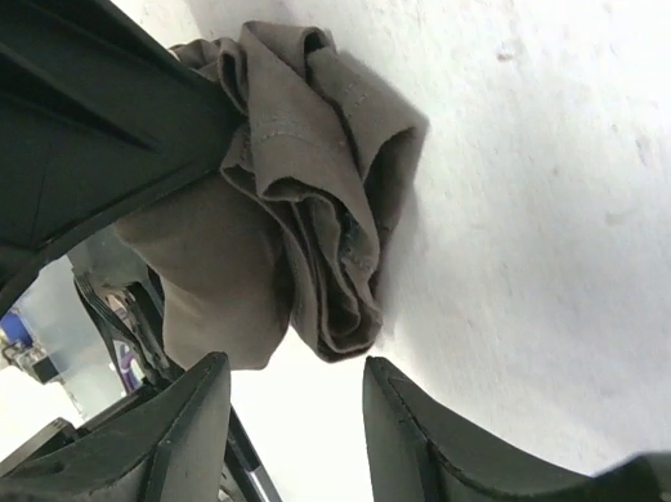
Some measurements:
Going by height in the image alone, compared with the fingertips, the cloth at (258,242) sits higher.
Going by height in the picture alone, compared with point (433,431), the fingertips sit higher.
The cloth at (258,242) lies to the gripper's left.
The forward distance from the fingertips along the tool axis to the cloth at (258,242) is 1.5 in.
